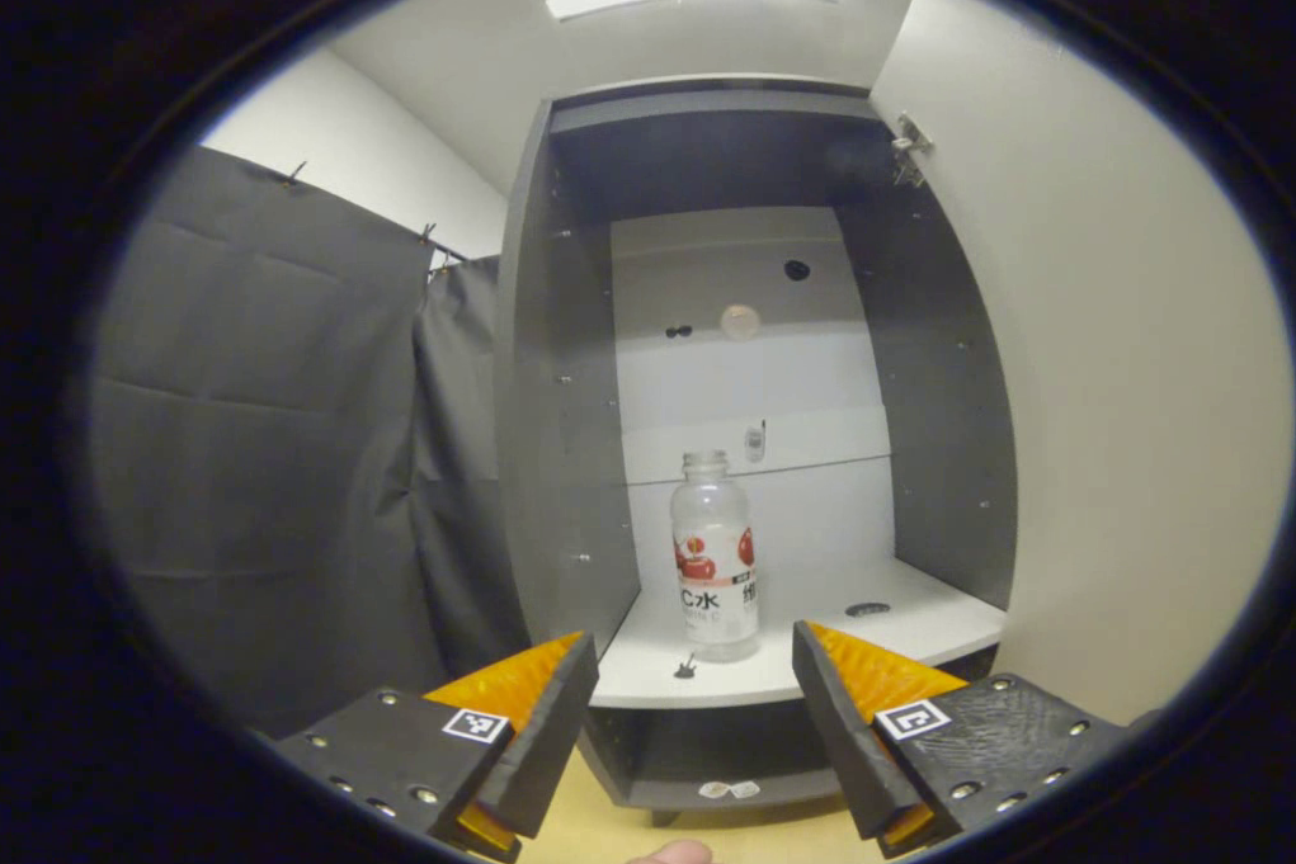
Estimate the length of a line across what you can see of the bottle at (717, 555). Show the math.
Physical span ≈ 6.4 cm
Edges: (675, 559), (753, 553)
Apparent span = sqrt((753 - 675)^2 + (559 - 553)^2) = 78 px
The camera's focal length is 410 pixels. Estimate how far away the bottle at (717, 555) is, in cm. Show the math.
Depth = focal length * physical span / apparent span = 410 * 6.4 / 78 = 33.6 cm
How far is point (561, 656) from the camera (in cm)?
12.1
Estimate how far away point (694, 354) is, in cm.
56.1
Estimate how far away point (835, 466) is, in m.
0.532
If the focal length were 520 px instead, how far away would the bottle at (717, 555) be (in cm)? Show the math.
Depth = focal length * physical span / apparent span = 520 * 6.4 / 78 = 42.7 cm
